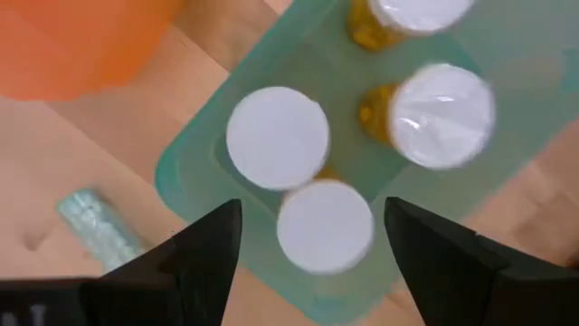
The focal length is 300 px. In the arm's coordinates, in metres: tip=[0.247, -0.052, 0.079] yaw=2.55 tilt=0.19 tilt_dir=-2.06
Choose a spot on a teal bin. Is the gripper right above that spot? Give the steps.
Teal bin: pixel (185, 172)
Going straight down, the gripper lands at: (313, 193)
Error right in the picture: about -0.084 m
Error up in the picture: about -0.004 m
Picture right, in the arm's axes = (cos(yaw), sin(yaw)) = (cos(2.55), sin(2.55)) = (-0.830, 0.558)
Picture up, in the arm's axes = (-sin(yaw), cos(yaw)) = (-0.558, -0.830)
Move = error right * picture right + error up * picture up = -0.084 * (-0.830, 0.558) + (-0.004) * (-0.558, -0.830) = (0.072, -0.044) m
New position = tip + move = (0.247, -0.052) + (0.072, -0.044) = (0.319, -0.096) m
Distance to move = sqrt(0.072^2 + (-0.044)^2) = 0.084 m
Lined up (within 0.02 m)? 0.084 >= 0.02, so no
